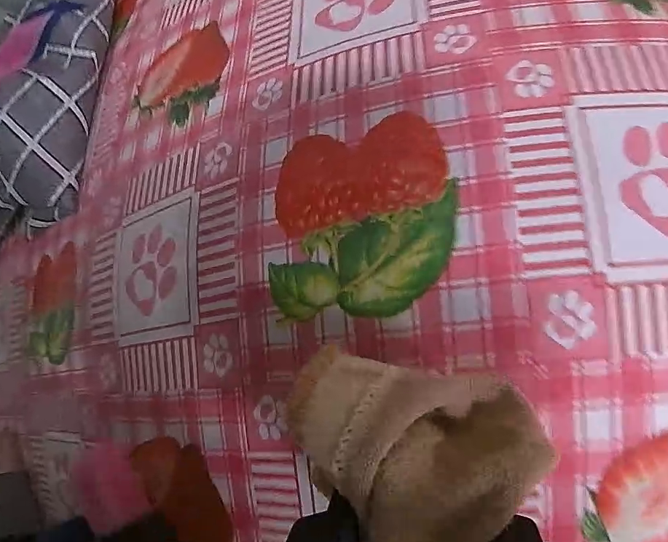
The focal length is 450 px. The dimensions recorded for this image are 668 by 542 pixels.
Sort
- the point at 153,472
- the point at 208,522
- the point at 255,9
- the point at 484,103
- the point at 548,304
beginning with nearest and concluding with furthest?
the point at 548,304
the point at 484,103
the point at 208,522
the point at 153,472
the point at 255,9

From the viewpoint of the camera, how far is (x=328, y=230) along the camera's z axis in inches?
7.21

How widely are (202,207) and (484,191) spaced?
0.135 meters

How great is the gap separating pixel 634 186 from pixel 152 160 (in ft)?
0.806

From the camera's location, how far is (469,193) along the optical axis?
0.524 feet

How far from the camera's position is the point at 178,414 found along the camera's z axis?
0.678 feet

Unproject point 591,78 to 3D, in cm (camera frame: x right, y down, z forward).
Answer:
(9.5, -8.2, 14.6)

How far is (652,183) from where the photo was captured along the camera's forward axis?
5.10 inches

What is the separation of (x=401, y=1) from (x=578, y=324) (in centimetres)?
17.2

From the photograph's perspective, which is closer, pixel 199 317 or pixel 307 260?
pixel 307 260

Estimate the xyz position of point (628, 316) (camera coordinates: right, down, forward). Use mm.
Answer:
(97, 12, 126)

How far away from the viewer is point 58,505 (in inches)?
10.25

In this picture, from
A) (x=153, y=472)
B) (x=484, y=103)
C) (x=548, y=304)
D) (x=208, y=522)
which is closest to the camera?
(x=548, y=304)

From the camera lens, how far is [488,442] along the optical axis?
0.277 feet

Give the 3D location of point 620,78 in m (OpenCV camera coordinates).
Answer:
(0.106, -0.084, 0.141)

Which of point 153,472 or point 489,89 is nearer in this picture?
point 489,89

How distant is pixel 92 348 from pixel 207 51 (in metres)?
0.193

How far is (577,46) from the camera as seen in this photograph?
0.495ft

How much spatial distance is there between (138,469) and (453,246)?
201 millimetres

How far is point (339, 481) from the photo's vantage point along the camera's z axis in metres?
0.090

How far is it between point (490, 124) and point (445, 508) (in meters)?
0.139

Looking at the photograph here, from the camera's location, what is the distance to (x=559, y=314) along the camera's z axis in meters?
0.137

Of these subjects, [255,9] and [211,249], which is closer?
[211,249]
